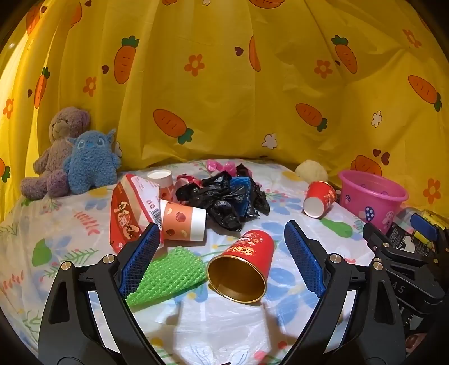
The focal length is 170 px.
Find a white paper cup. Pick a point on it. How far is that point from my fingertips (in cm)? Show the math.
Where the fingertips would meet: pixel (222, 223), depth ~ 13.1 cm
White paper cup: pixel (183, 222), depth ~ 24.5 cm
Forward = object depth - fingertip depth = 24.5 - 13.1 = 11.4 cm
Right of the fingertips ~ -5.8 cm
Down from the fingertips ~ 3.0 cm
Total distance = sqrt(forward**2 + right**2 + down**2) = sqrt(11.4**2 + (-5.8)**2 + 3.0**2) = 13.1 cm
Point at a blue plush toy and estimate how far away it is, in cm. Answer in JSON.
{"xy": [92, 164], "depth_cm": 39.3}
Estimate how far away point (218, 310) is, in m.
0.157
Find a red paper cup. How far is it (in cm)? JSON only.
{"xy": [320, 195], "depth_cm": 32.4}
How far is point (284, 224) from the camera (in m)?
0.318
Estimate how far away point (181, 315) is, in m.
0.146
